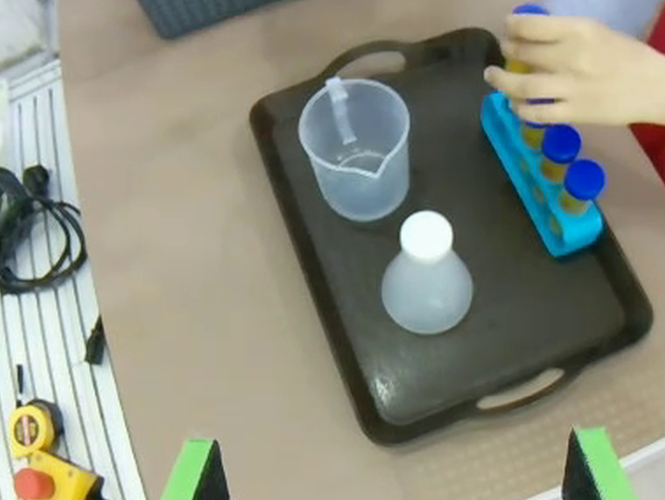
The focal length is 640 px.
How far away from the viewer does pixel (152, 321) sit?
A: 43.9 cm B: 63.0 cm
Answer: B
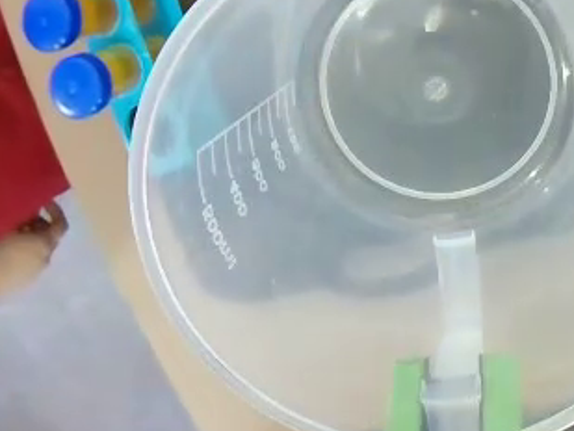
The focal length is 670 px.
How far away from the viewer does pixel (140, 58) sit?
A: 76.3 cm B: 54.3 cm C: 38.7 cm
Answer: C
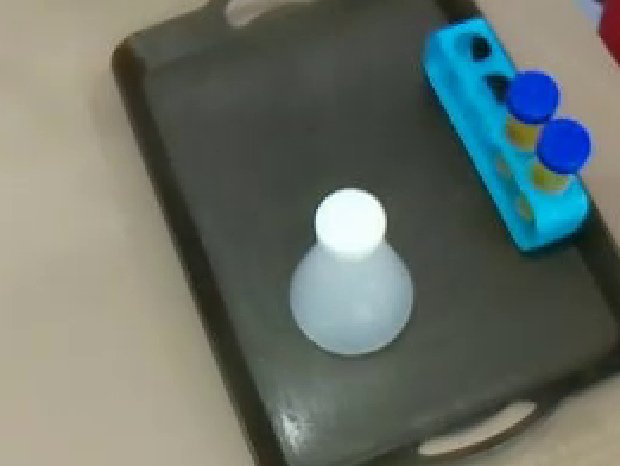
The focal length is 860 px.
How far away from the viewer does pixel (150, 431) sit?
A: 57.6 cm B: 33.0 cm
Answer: A
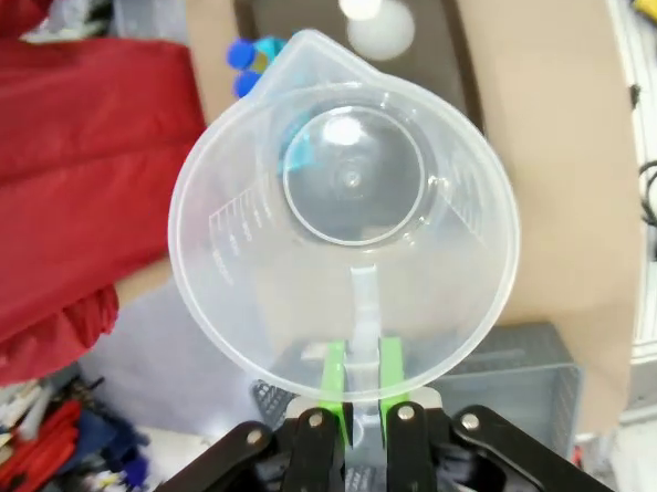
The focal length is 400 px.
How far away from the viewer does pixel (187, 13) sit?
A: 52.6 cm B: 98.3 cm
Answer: A
